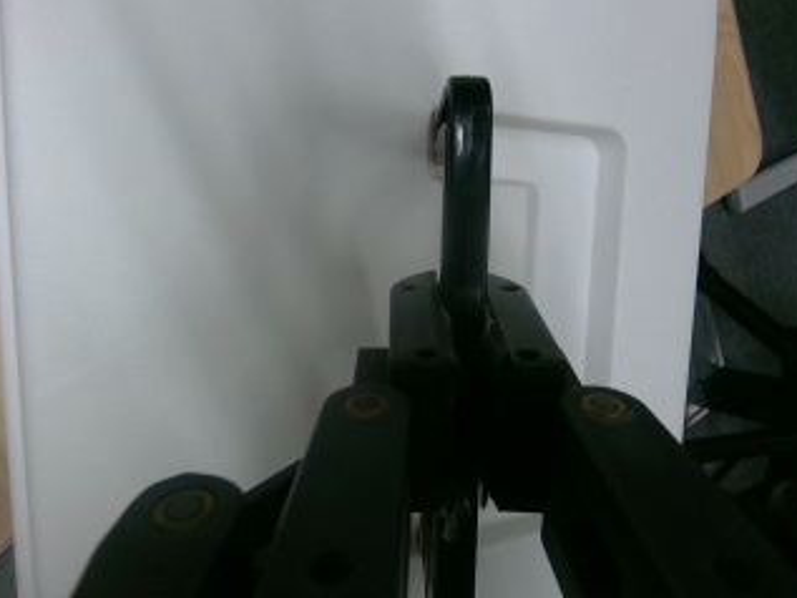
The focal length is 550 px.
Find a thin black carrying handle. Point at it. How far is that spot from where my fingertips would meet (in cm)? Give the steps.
Where the fingertips would meet: pixel (442, 327), depth: about 11.2 cm
Thin black carrying handle: pixel (463, 114), depth: about 8.7 cm
Forward = object depth - fingertip depth = 8.7 - 11.2 = -2.5 cm
Right of the fingertips: about 0.2 cm
Down from the fingertips: about -3.6 cm
Distance = sqrt(forward^2 + right^2 + down^2) = sqrt((-2.5)^2 + 0.2^2 + (-3.6)^2) = 4.4 cm
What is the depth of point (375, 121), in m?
0.181
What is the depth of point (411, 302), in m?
0.097
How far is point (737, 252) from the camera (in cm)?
135.0
